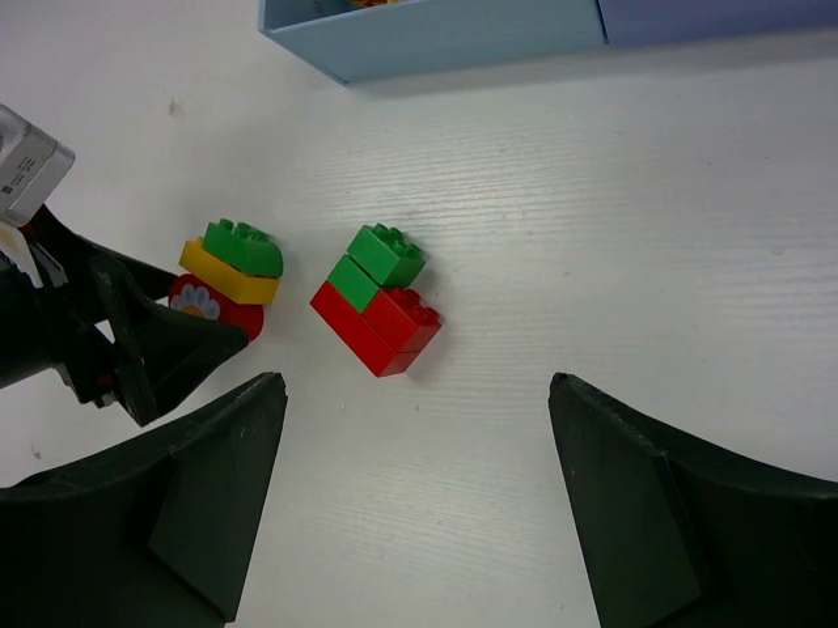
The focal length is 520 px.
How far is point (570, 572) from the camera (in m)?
0.268
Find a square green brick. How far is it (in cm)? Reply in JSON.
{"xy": [390, 261], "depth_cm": 28.1}
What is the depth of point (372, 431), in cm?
32.2
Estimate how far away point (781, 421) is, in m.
0.227
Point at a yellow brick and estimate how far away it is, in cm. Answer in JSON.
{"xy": [245, 288], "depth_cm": 33.1}
